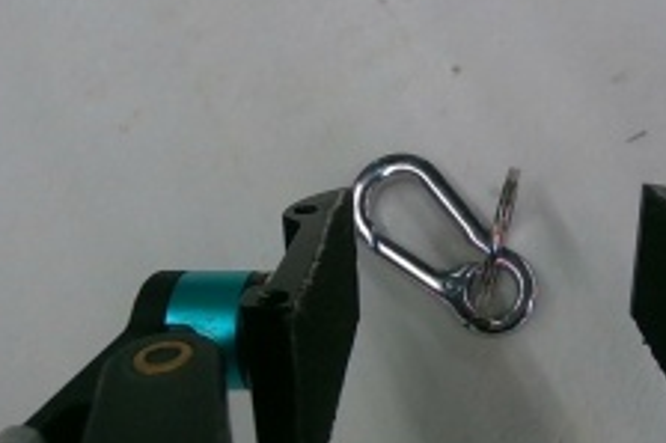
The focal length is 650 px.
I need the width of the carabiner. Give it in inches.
0.7 inches

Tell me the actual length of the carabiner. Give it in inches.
1.9 inches

